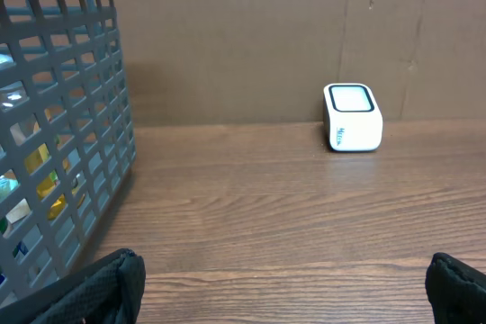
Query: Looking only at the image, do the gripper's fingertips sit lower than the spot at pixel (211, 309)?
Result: no
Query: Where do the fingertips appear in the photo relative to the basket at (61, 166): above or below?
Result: below
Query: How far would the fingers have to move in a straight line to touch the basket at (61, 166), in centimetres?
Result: 22.4
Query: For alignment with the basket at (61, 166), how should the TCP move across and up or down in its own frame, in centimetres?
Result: 17.5 to the left and 3.2 down
